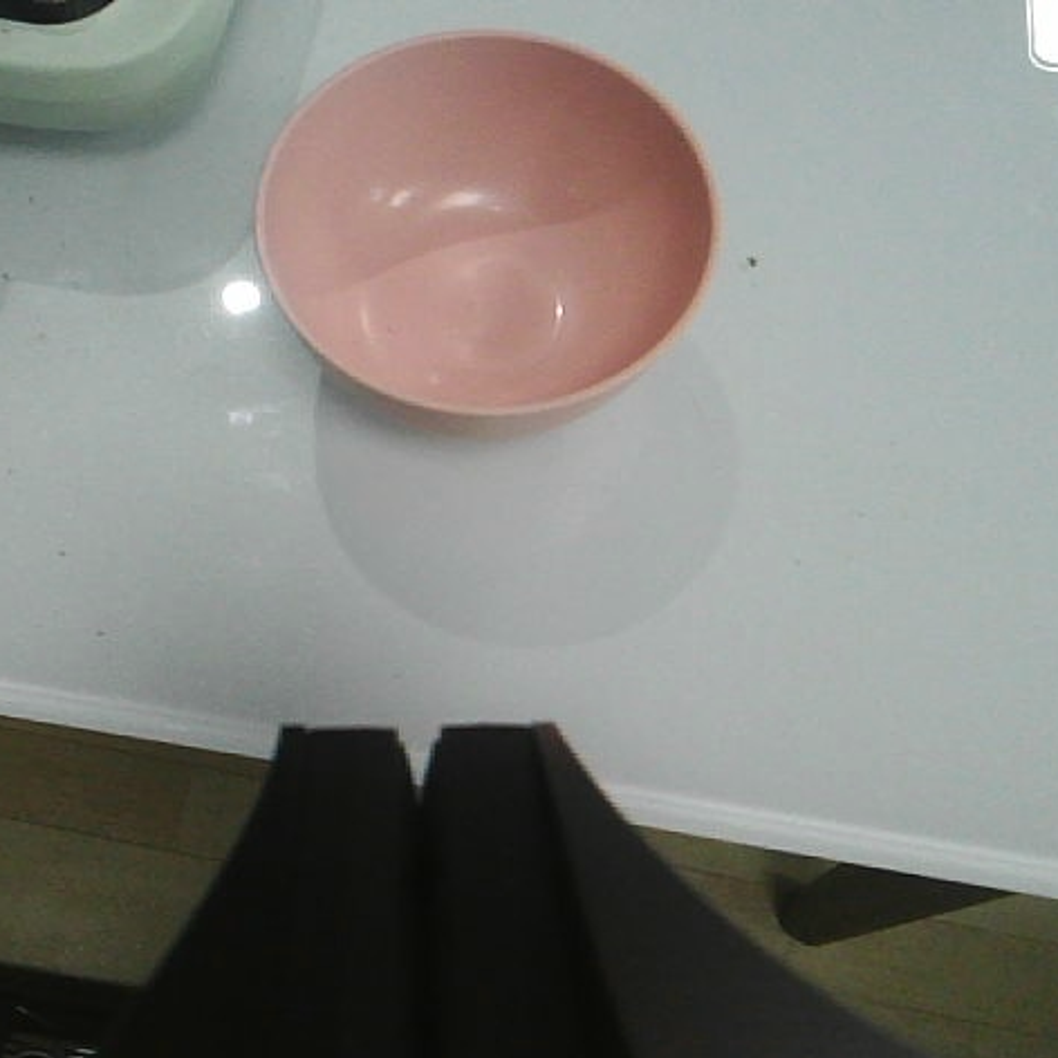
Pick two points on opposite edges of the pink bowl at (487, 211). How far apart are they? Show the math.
True size ≈ 13.4 cm
Edges: (258, 223), (713, 223)
Apparent size = 713 - 258 = 455 px
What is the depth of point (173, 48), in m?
0.352
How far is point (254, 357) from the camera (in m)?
0.371
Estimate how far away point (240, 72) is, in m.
0.418
